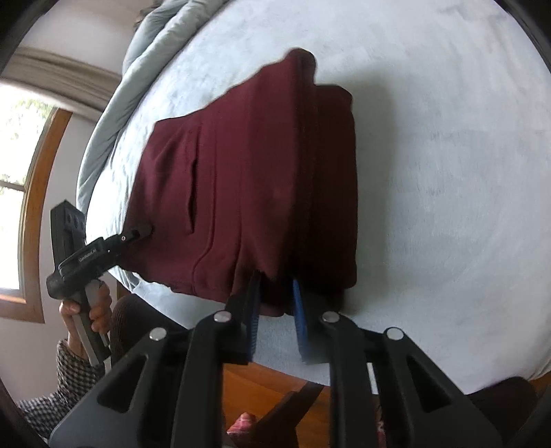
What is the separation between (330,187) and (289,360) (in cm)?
15.3

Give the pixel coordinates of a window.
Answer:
(21, 179)

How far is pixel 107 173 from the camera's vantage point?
0.551 meters

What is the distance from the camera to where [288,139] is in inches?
4.85

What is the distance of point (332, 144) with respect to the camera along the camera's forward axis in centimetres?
14.7

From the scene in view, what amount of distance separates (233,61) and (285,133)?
0.318 m

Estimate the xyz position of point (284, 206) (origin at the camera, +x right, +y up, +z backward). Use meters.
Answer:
(0.004, 0.013, -0.124)

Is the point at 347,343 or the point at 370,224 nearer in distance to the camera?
the point at 347,343

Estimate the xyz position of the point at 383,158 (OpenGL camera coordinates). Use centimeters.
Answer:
(8.0, 5.2, -13.9)

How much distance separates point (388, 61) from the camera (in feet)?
0.455

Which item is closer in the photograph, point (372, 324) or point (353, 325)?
point (353, 325)

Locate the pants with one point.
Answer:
[248, 179]

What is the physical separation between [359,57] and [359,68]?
0.089ft

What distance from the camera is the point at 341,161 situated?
147 millimetres

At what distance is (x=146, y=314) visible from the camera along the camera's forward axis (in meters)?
0.299

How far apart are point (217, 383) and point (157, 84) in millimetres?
816

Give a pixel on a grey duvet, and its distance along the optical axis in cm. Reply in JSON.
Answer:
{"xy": [145, 69], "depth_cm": 49.5}

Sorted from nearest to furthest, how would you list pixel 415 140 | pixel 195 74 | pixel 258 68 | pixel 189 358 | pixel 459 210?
pixel 189 358 → pixel 459 210 → pixel 415 140 → pixel 258 68 → pixel 195 74

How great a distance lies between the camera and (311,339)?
7.2 cm

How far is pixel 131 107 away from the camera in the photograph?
1.849 feet
